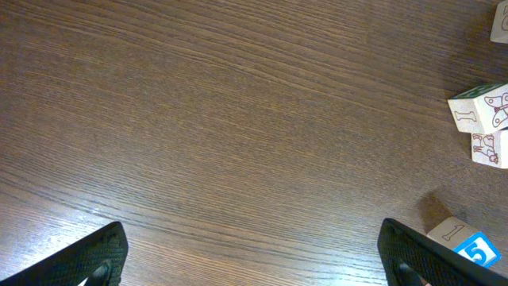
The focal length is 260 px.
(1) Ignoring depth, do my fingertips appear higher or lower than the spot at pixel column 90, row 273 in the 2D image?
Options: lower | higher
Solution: higher
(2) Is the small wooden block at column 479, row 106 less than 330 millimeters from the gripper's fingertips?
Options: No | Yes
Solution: Yes
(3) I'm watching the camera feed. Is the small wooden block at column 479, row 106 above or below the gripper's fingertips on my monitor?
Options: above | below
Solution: above
